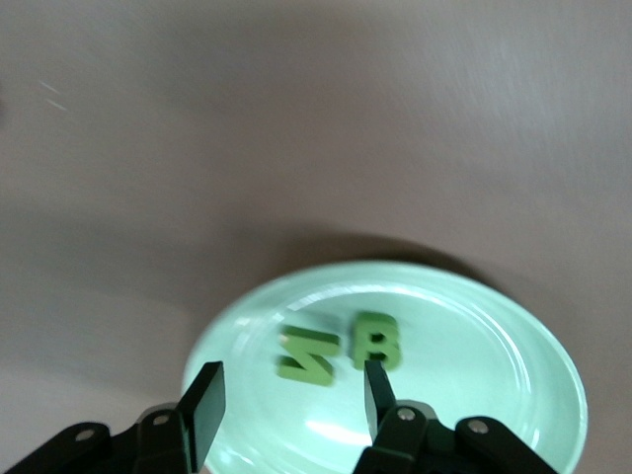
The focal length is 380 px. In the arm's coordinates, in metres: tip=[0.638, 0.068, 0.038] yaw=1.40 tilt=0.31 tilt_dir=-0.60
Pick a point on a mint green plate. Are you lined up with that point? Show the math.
Mint green plate: at (479, 355)
Spot straight below the gripper: (303, 336)
Error right in the image ~ 0.087 m
Error up in the image ~ -0.007 m
Image right, in the arm's axes = (cos(yaw), sin(yaw)) = (cos(1.40), sin(1.40)) = (0.170, 0.985)
Image up, in the arm's axes = (-sin(yaw), cos(yaw)) = (-0.985, 0.170)
Move = error right * image right + error up * image up = 0.087 * (0.170, 0.985) + (-0.007) * (-0.985, 0.170) = (0.022, 0.085) m
Target = tip + move = (0.638, 0.068) + (0.022, 0.085) = (0.660, 0.153) m
Distance to move = sqrt(0.022**2 + 0.085**2) = 0.088 m
Lined up (within 0.02 m)? 0.088 >= 0.02, so no
